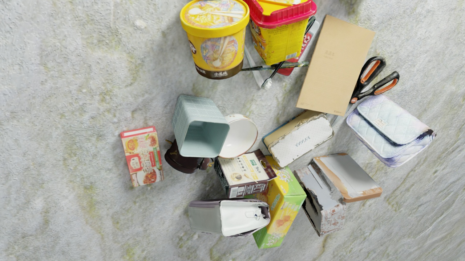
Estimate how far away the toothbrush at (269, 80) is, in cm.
69.8
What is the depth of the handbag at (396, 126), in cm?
86.7
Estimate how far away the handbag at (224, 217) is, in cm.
86.1
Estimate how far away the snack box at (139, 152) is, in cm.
75.9
